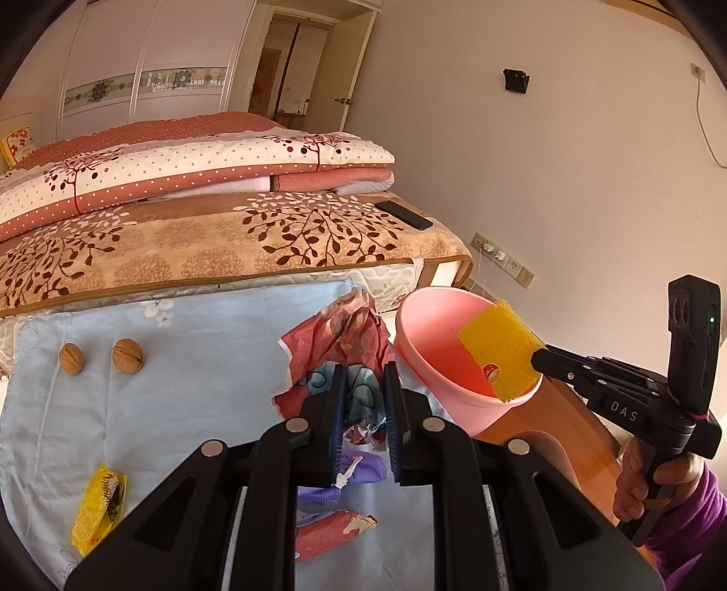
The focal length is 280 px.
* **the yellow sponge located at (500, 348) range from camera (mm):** 212
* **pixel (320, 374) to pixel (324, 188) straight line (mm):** 684
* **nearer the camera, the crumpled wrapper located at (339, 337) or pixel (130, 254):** crumpled wrapper located at (339, 337)
